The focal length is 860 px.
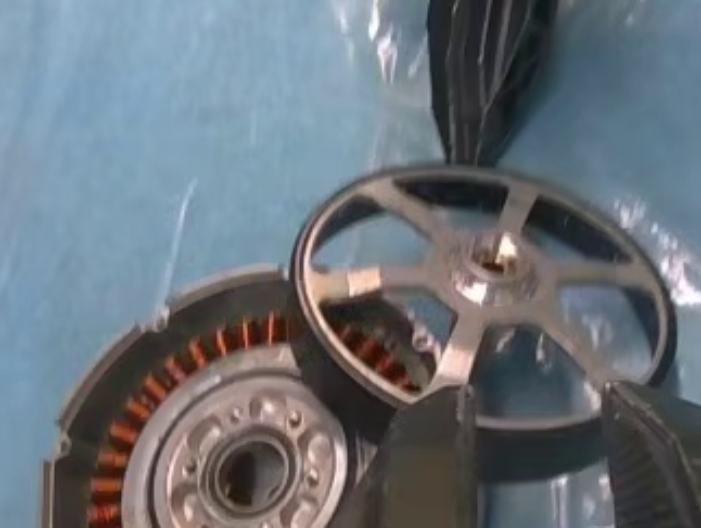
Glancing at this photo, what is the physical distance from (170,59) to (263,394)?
0.157m

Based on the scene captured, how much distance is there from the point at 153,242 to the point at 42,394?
0.053 metres

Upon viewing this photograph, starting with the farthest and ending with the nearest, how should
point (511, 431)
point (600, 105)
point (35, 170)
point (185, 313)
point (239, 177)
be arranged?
1. point (35, 170)
2. point (239, 177)
3. point (600, 105)
4. point (185, 313)
5. point (511, 431)

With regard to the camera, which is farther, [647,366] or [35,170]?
[35,170]

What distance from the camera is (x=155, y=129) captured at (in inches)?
11.25

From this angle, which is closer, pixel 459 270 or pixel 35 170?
pixel 459 270

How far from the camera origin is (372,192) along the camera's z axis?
0.629 ft

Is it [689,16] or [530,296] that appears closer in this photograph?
[530,296]

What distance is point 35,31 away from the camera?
33.6 centimetres

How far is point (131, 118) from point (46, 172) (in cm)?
3.3

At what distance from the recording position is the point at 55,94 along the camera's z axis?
31.2 centimetres

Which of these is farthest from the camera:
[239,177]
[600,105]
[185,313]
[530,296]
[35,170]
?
[35,170]

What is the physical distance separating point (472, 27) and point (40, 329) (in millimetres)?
150

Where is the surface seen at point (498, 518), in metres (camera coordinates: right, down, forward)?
(0.033, 0.056, 0.181)

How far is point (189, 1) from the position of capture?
31.5 centimetres

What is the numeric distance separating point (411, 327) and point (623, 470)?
87mm

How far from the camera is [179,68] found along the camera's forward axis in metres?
0.297

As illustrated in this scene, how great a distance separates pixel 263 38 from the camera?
29.1 cm

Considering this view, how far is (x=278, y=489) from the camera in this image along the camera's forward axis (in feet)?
0.573

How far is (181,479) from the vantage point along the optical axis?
182 mm

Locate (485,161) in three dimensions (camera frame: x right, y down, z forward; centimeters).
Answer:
(3.6, -2.7, 22.7)

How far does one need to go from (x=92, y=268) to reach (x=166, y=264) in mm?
25

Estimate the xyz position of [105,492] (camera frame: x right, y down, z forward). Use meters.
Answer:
(-0.052, 0.049, 0.183)
